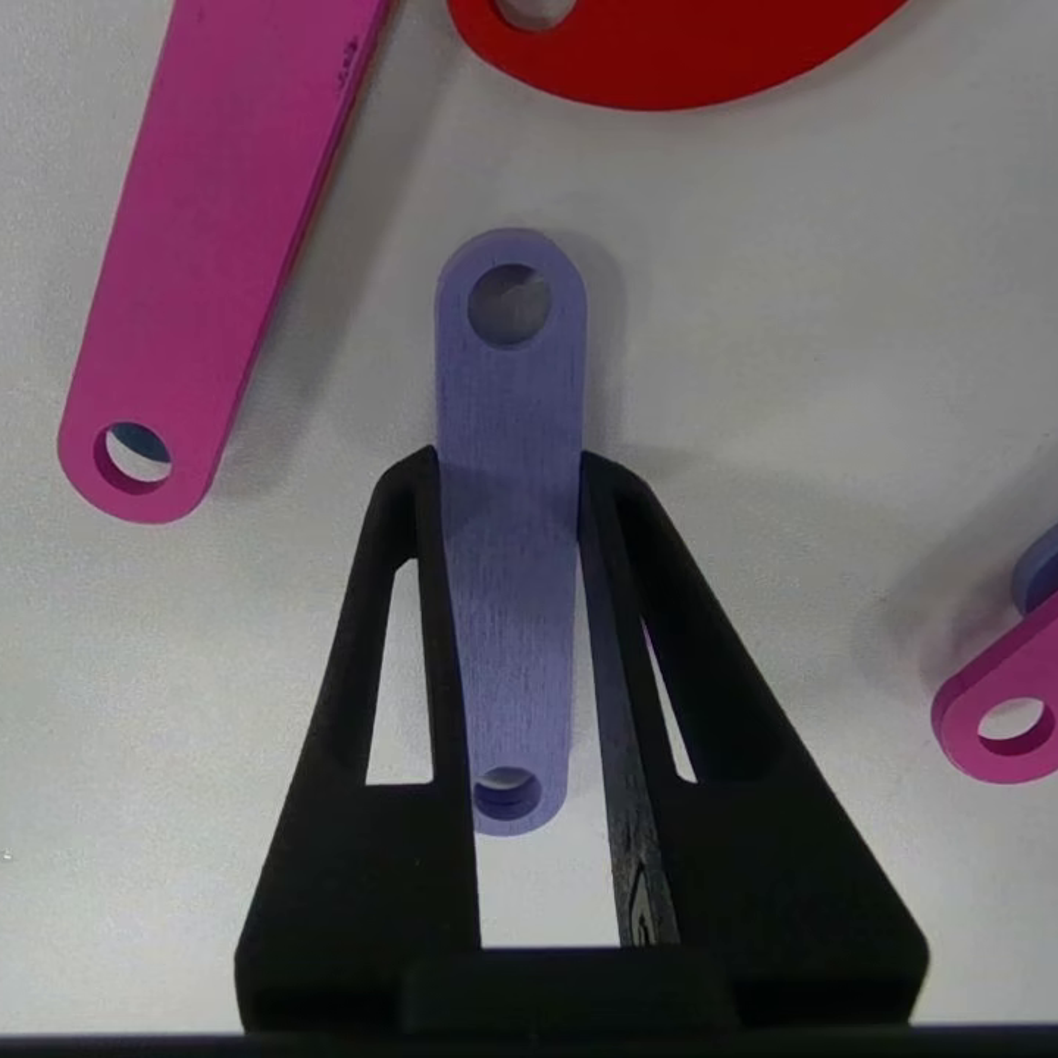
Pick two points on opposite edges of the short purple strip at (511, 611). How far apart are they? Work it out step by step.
Actual size ~ 8.1 cm
Endpoints: (511, 229), (511, 836)
Size in the image = 836 - 229 = 607 px
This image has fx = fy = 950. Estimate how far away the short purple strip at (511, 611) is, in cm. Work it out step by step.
Depth = focal length * actual size / size in the image = 950 * 8.1 / 607 = 12.7 cm
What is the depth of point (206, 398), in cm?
11.5
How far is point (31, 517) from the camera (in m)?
0.14
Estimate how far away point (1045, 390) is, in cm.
11.7
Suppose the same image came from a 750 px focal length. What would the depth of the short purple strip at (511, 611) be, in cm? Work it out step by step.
Depth = focal length * actual size / size in the image = 750 * 8.1 / 607 = 10.0 cm
